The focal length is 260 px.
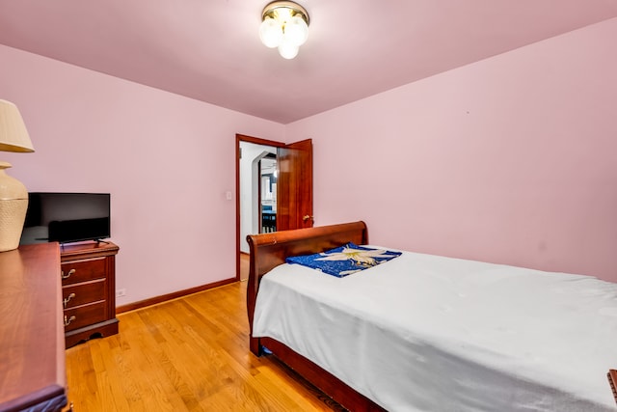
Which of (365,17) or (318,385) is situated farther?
(365,17)

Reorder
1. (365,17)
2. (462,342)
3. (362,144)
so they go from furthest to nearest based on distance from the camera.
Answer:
(362,144) > (365,17) > (462,342)

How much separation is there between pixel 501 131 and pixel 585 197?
768 millimetres

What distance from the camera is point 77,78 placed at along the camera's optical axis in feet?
8.01

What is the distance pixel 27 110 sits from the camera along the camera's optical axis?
2.22 metres

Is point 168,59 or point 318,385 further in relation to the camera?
point 168,59

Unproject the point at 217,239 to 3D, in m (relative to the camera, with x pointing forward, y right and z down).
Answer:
(3.47, -1.20, 0.44)

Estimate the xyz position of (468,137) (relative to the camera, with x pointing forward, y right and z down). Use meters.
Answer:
(2.47, 1.49, -0.64)

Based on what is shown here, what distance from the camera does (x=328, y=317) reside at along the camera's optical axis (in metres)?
1.43

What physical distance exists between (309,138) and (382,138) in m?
1.19

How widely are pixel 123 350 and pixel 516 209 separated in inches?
133

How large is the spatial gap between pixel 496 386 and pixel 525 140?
206 centimetres

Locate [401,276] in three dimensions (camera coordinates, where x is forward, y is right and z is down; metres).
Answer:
(1.80, 0.63, 0.48)

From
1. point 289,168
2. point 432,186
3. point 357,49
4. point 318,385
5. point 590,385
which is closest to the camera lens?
point 590,385

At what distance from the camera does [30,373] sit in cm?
37

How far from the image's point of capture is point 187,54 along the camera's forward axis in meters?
2.23

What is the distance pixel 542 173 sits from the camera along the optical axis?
2.13m

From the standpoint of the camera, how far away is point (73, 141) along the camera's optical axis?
95.7 inches

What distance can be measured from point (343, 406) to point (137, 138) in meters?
3.00

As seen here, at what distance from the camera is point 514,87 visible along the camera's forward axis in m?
2.22

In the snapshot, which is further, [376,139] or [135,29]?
[376,139]

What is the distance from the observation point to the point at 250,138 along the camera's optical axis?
3.77 metres

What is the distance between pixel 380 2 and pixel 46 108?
284 cm
